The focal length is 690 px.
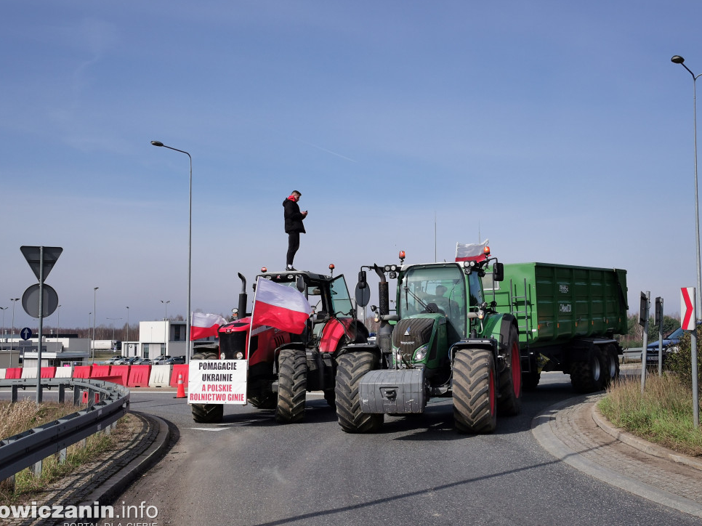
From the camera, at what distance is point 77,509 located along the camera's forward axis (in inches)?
245

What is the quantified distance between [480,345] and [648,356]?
14148mm

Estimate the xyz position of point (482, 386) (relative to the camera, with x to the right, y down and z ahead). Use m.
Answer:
(1.96, 1.85, 10.32)

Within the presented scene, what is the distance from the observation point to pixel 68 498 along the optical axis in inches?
259

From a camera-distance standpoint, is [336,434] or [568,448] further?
[336,434]

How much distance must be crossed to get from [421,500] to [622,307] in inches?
579

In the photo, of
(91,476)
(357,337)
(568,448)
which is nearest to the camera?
(91,476)

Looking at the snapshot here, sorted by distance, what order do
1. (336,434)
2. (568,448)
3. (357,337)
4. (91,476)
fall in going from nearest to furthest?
1. (91,476)
2. (568,448)
3. (336,434)
4. (357,337)

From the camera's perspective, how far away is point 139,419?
1359 cm

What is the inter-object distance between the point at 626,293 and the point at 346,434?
11647 mm

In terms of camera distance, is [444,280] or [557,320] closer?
[444,280]

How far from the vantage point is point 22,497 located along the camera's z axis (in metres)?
6.62

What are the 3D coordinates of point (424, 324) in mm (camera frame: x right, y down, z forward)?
(1193, 1004, 11319)

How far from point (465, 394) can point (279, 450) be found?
287 centimetres

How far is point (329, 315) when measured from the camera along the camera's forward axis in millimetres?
14416

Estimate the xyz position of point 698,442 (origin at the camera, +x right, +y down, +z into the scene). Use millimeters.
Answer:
(4150, 2152, 8276)

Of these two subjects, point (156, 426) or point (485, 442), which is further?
point (156, 426)

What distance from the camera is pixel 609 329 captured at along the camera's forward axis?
62.1ft

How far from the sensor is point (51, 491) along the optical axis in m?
6.90

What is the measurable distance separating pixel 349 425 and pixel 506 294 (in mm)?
5890

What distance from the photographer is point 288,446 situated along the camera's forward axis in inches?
406

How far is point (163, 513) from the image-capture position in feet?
21.2

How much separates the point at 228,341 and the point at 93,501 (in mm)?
6362
